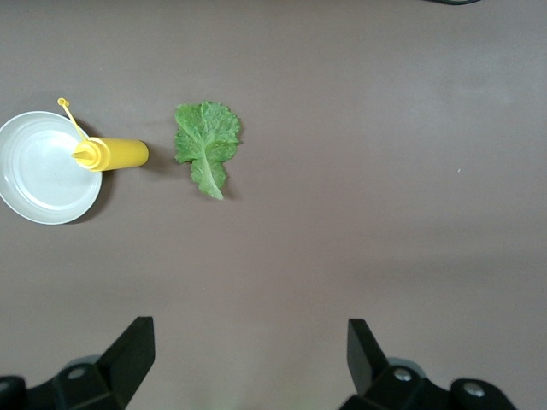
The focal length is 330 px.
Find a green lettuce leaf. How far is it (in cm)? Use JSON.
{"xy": [206, 138], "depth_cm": 56.4}
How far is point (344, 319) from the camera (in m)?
0.63
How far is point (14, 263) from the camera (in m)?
0.63
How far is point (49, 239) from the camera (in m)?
0.62
